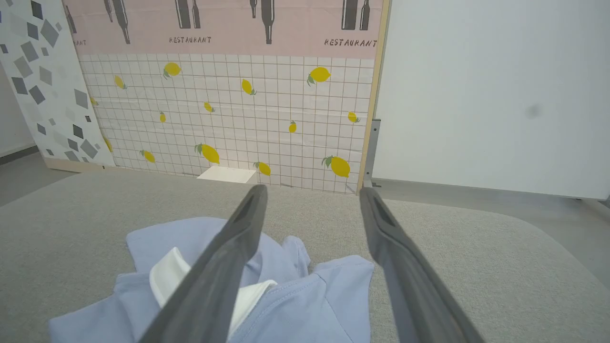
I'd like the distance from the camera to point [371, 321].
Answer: 9.8in
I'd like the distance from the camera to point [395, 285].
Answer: 2.7in
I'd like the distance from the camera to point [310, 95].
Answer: 35.0in
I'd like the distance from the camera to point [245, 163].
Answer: 42.1in
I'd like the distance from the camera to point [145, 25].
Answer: 34.3in
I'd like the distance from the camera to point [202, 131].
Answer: 40.6in
